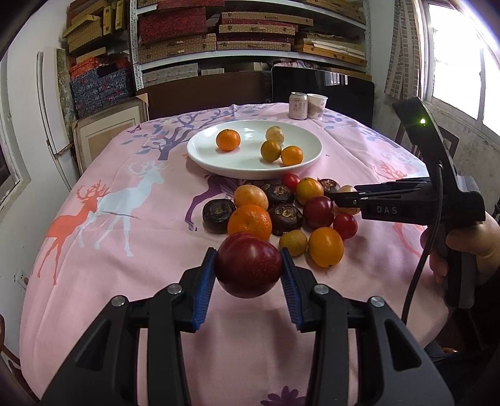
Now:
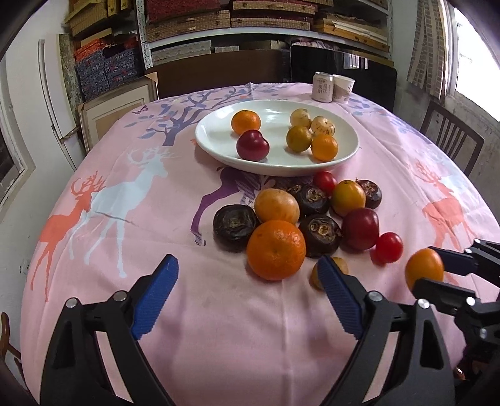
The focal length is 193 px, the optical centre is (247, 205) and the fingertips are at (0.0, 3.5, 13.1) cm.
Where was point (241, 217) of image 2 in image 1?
[223, 207]
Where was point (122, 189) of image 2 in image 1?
[126, 193]
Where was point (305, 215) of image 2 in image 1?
[273, 204]
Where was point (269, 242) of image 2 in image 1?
[243, 218]
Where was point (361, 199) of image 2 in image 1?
[318, 190]
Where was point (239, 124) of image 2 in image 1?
[222, 141]
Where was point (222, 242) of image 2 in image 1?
[210, 227]
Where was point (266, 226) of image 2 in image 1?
[240, 208]
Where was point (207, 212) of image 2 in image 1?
[198, 207]
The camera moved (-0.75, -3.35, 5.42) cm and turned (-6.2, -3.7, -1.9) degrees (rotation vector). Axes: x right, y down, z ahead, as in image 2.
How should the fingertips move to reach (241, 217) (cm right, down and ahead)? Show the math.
Same point in image 1: (223, 207)
Lens distortion: small
With the camera's turn undone = (223, 207) rotated by (6.2, 3.7, 1.9) degrees = (236, 186)
Disparity in y = 186 − 217 = -31 px
Pixels from centre = 186 − 205 = -19 px
Depth = (focal length × move down − pixels from centre × move ahead) / disparity = (193 × (-3.35) − (-19) × 5.42) / (-31) = (-646.55 − (-102.98)) / (-31) = -543.57 / (-31) = 17.5 cm
Right of the camera = (x − centre x) × depth / focal length = (241 − 247) × 17.5 / 193 = -0.5 cm
Down from the camera = (y − centre y) × depth / focal length = (217 − 205) × 17.5 / 193 = 1.1 cm
From the fingertips = (right, down, depth) − fingertips = (-0.5, 1.1, 17.5) − (0.0, 3.5, 13.1) = (-0.5, -2.4, 4.4) cm
Is that point where the fingertips would close? no
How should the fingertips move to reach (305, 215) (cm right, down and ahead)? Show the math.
Same point in image 1: (273, 204)
Lens distortion: small
With the camera's turn undone = (273, 204) rotated by (6.2, 3.7, 1.9) degrees = (286, 184)
Disparity in y = 184 − 215 = -31 px
Pixels from centre = 184 − 205 = -21 px
Depth = (focal length × move down − pixels from centre × move ahead) / disparity = (193 × (-3.35) − (-21) × 5.42) / (-31) = (-646.55 − (-113.82)) / (-31) = -532.73 / (-31) = 17.2 cm
Right of the camera ≈ 5.4 cm
Down from the camera ≈ 0.9 cm
From the fingertips = (right, down, depth) − fingertips = (5.4, 0.9, 17.2) − (0.0, 3.5, 13.1) = (5.4, -2.6, 4.1) cm
Is that point where the fingertips would close? no
